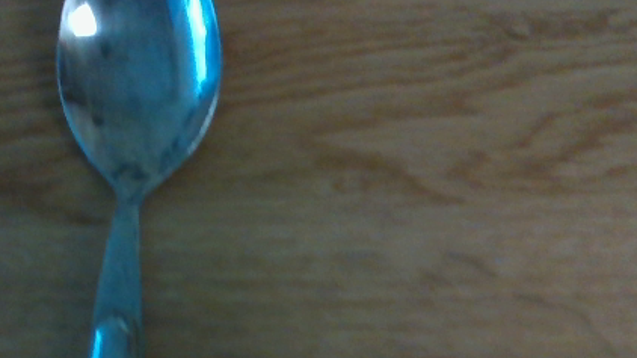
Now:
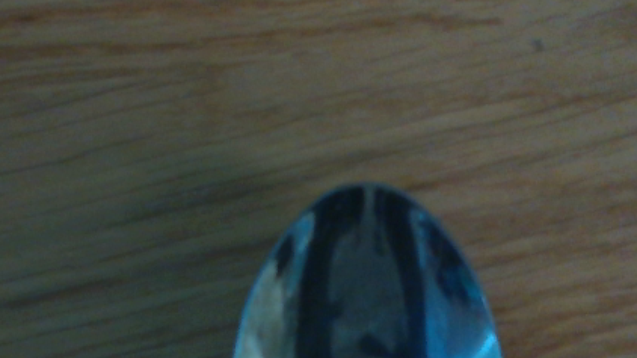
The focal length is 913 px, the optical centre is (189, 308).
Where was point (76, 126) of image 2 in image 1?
out of view
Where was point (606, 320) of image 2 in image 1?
[305, 44]
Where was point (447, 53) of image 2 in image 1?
out of view
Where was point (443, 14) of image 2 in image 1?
out of view
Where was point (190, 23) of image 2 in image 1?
out of view
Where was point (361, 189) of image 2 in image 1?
out of view
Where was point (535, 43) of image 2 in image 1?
out of view
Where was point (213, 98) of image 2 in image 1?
out of view
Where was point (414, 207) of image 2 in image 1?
out of view
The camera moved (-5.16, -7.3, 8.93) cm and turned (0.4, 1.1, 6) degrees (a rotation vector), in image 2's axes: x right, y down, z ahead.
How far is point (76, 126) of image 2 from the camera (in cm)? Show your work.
Same point in image 1: out of view, so can't triangulate
Depth ≈ 16.8 cm
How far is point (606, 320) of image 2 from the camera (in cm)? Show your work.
Same point in image 1: (305, 44)
Lens distortion: small
With the camera's turn undone = (305, 44) rotated by (-0.4, -1.1, -6) degrees = (259, 42)
Shift in x = 259 − 606 = -347 px
Pixels from centre = 259 − 189 = 70 px
Depth = (focal length × move right − pixels from centre × move ahead) ÷ shift = (913 × (-5.16) − 70 × 8.93) ÷ (-347) = (-4711.08 − 625.1) ÷ (-347) = -5336.18 ÷ (-347) = 15.4 cm
